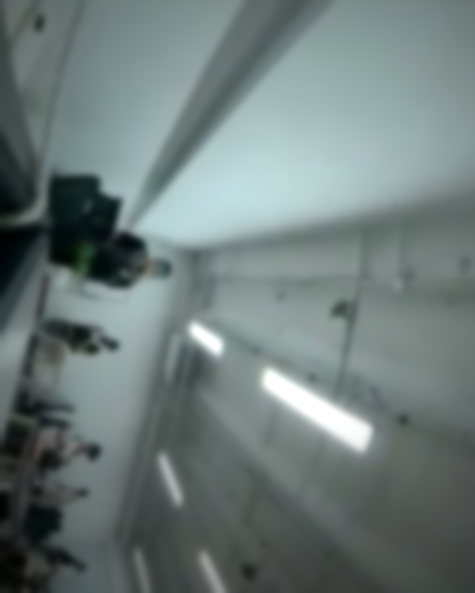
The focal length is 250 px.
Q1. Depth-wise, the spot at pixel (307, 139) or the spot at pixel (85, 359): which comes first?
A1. The spot at pixel (307, 139)

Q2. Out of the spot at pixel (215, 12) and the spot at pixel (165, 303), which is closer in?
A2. The spot at pixel (215, 12)

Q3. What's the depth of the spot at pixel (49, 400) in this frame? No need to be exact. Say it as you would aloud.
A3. Three hundred eighty-seven centimetres

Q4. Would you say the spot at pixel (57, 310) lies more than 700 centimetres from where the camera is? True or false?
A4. False

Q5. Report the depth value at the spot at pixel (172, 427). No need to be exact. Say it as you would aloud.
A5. Four hundred forty-six centimetres

